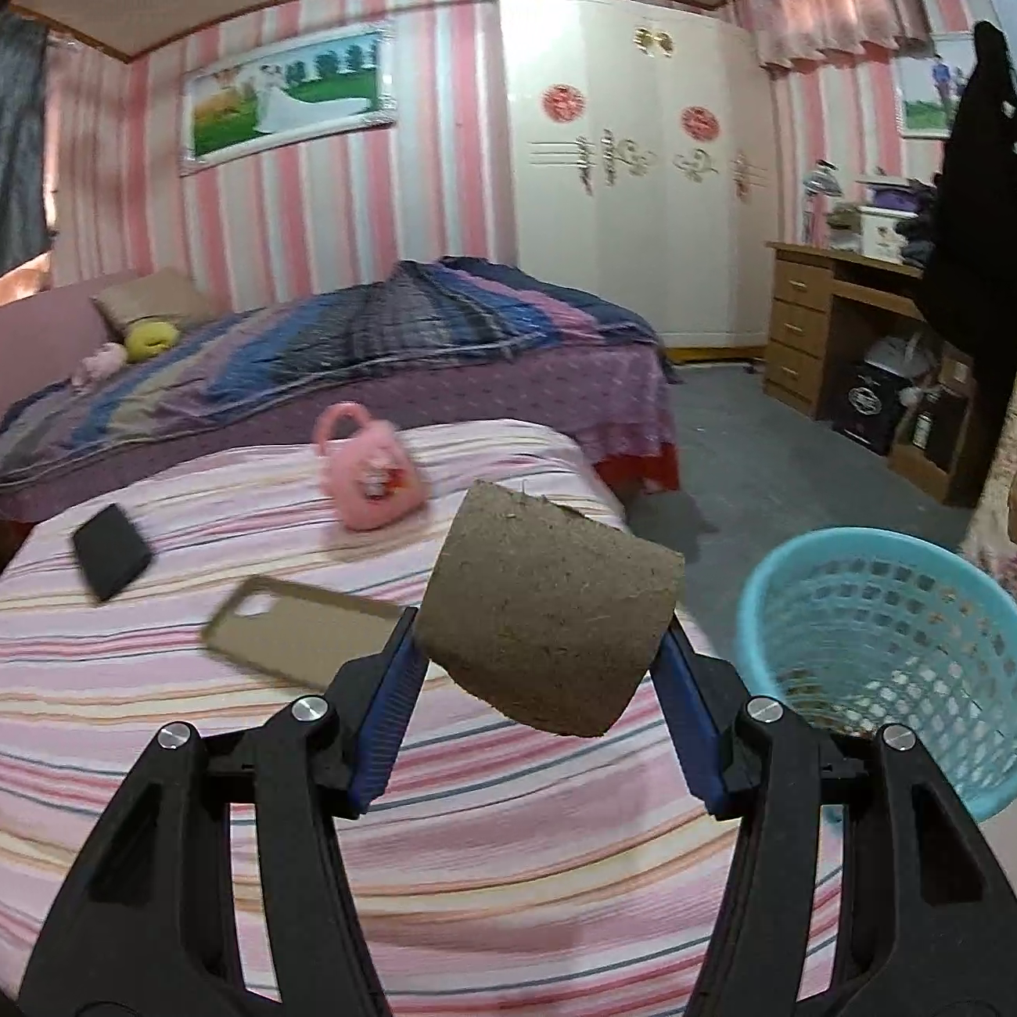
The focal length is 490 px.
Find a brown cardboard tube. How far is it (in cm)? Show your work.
Location: (545, 612)
Endpoints: (434, 570), (653, 660)
Size in pixels = sqrt((653 - 434)^2 + (660 - 570)^2) = 237 px
True size: about 5.4 cm
Distance = focal length * true size / size in pixels = 490 * 5.4 / 237 = 11.2 cm
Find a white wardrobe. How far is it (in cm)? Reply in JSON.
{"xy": [641, 114], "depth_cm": 183.0}
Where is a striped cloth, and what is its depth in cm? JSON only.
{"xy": [524, 870], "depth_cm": 15.6}
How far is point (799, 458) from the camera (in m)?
1.54
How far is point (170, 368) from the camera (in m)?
1.03
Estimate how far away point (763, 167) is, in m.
2.06
